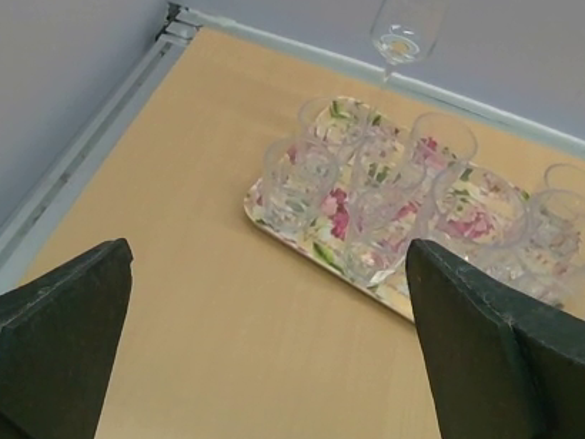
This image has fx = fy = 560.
Give the depth of point (441, 174) relative to the camera. Report lengths in cm. Format: JSON -> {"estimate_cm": 57.0}
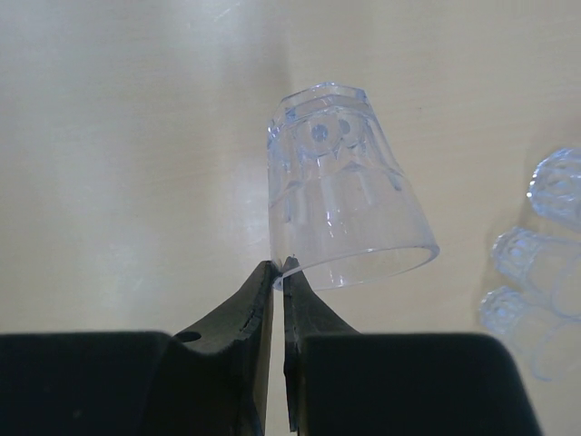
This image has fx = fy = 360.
Give the depth of point (182, 21) relative to the camera. Report lengths in cm. Format: JSON -> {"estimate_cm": 21.7}
